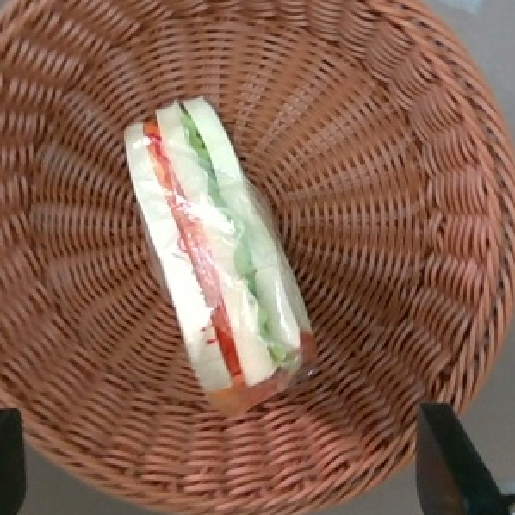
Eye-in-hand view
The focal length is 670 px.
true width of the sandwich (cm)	5
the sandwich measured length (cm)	14
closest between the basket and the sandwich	sandwich
